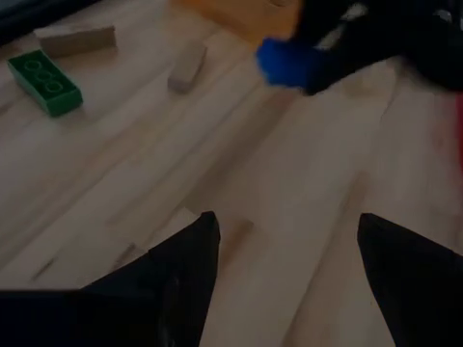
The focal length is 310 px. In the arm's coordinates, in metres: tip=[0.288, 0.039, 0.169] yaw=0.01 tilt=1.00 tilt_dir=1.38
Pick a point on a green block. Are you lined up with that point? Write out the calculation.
Green block: at (42, 80)
Where the gripper would land if lowered vertically: (213, 322)
Error right in the picture ≈ -0.183 m
Error up in the picture ≈ 0.190 m
Picture right, in the arm's axes = (cos(yaw), sin(yaw)) = (cos(0.01), sin(0.01)) = (1.000, 0.010)
Picture up, in the arm's axes = (-sin(yaw), cos(yaw)) = (-0.010, 1.000)
Move = error right × picture right + error up × picture up = -0.183 × (1.000, 0.010) + 0.190 × (-0.010, 1.000) = (-0.185, 0.188) m
Target = tip + move = (0.288, 0.039) + (-0.185, 0.188) = (0.103, 0.227) m
Length of the move = √((-0.185)² + 0.188²) = 0.264 m
Lined up (within 0.02 m)? 0.264 ≥ 0.02, so no
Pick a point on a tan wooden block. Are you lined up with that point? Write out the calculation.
Tan wooden block: at (74, 39)
Where the gripper would land if lowered vertically: (213, 322)
Error right in the picture ≈ -0.178 m
Error up in the picture ≈ 0.257 m
Picture right, in the arm's axes = (cos(yaw), sin(yaw)) = (cos(0.01), sin(0.01)) = (1.000, 0.010)
Picture up, in the arm's axes = (-sin(yaw), cos(yaw)) = (-0.010, 1.000)
Move = error right × picture right + error up × picture up = -0.178 × (1.000, 0.010) + 0.257 × (-0.010, 1.000) = (-0.181, 0.255) m
Target = tip + move = (0.288, 0.039) + (-0.181, 0.255) = (0.107, 0.294) m
Length of the move = √((-0.181)² + 0.255²) = 0.313 m
Lined up (within 0.02 m)? 0.313 ≥ 0.02, so no
